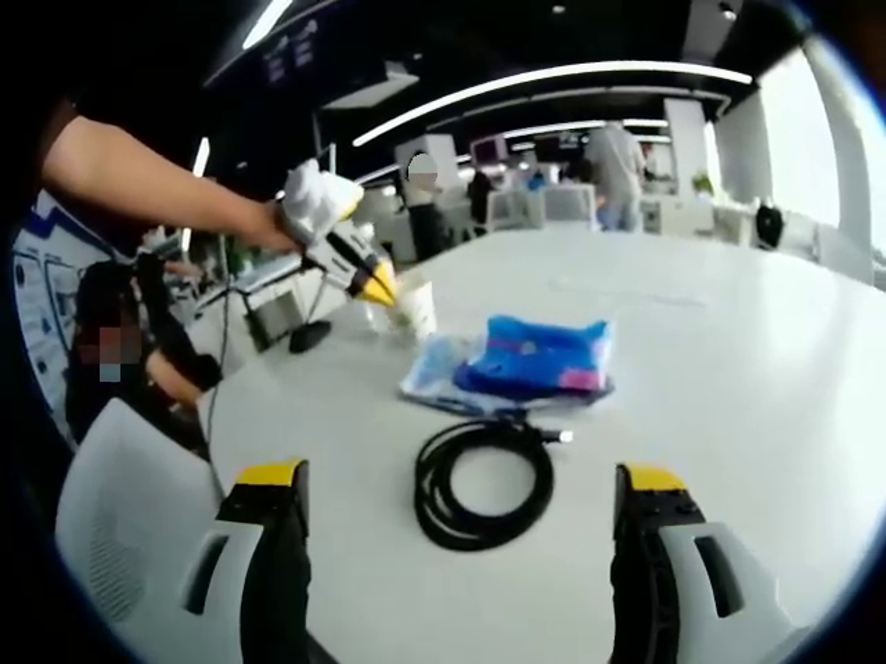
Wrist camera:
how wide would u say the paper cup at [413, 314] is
6.1 cm
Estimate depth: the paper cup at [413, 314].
39.4 cm
